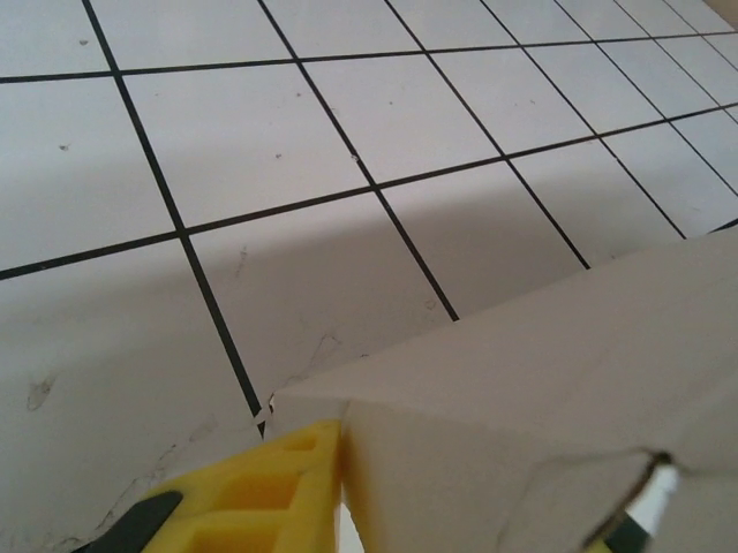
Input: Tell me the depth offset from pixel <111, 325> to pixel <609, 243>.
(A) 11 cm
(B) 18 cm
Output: (A) 11 cm
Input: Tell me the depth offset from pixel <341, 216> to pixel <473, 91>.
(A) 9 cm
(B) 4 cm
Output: (A) 9 cm
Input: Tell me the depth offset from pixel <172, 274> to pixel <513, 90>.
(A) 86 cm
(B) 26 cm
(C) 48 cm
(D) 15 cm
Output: (D) 15 cm
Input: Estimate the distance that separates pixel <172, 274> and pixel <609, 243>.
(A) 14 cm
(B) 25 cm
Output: (B) 25 cm
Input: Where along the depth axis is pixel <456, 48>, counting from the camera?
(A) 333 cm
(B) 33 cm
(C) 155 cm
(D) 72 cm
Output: (B) 33 cm
